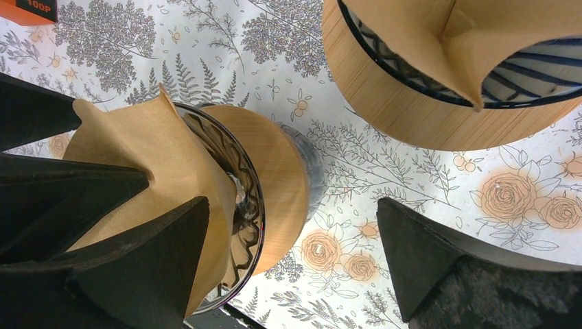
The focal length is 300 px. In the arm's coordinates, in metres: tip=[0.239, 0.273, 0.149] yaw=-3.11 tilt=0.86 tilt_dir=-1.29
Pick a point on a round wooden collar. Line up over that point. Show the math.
Round wooden collar: at (270, 147)
Spot straight below the gripper: (309, 194)
Offset right in the image ≈ -0.025 m
Offset up in the image ≈ 0.030 m
Image right, in the arm's axes = (cos(yaw), sin(yaw)) = (cos(-3.11), sin(-3.11)) = (-1.000, -0.032)
Image up, in the arm's axes = (-sin(yaw), cos(yaw)) = (0.032, -1.000)
Move = offset right · image right + offset up · image up = -0.025 · (-1.000, -0.032) + 0.030 · (0.032, -1.000) = (0.026, -0.029) m
Goal = tip + move = (0.239, 0.273) + (0.026, -0.029) = (0.265, 0.244) m
Distance to move = √(0.026² + (-0.029)²) = 0.039 m
Lined up before the move (within 0.02 m)? 0.039 ≥ 0.02, so no
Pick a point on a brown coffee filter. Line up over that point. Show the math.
Brown coffee filter: at (138, 136)
Spot straight below the gripper: (309, 194)
Offset right in the image ≈ -0.066 m
Offset up in the image ≈ 0.034 m
Image right, in the arm's axes = (cos(yaw), sin(yaw)) = (cos(-3.11), sin(-3.11)) = (-1.000, -0.032)
Image up, in the arm's axes = (-sin(yaw), cos(yaw)) = (0.032, -1.000)
Move = offset right · image right + offset up · image up = -0.066 · (-1.000, -0.032) + 0.034 · (0.032, -1.000) = (0.067, -0.032) m
Goal = tip + move = (0.239, 0.273) + (0.067, -0.032) = (0.306, 0.241) m
Distance to move = √(0.067² + (-0.032)²) = 0.074 m
Lined up before the move (within 0.02 m)? 0.074 ≥ 0.02, so no
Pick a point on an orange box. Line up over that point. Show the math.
Orange box: at (22, 16)
Spot straight below the gripper: (309, 194)
Offset right in the image ≈ -0.366 m
Offset up in the image ≈ 0.189 m
Image right, in the arm's axes = (cos(yaw), sin(yaw)) = (cos(-3.11), sin(-3.11)) = (-1.000, -0.032)
Image up, in the arm's axes = (-sin(yaw), cos(yaw)) = (0.032, -1.000)
Move = offset right · image right + offset up · image up = -0.366 · (-1.000, -0.032) + 0.189 · (0.032, -1.000) = (0.372, -0.177) m
Goal = tip + move = (0.239, 0.273) + (0.372, -0.177) = (0.611, 0.096) m
Distance to move = √(0.372² + (-0.177)²) = 0.412 m
Lined up before the move (within 0.02 m)? 0.412 ≥ 0.02, so no
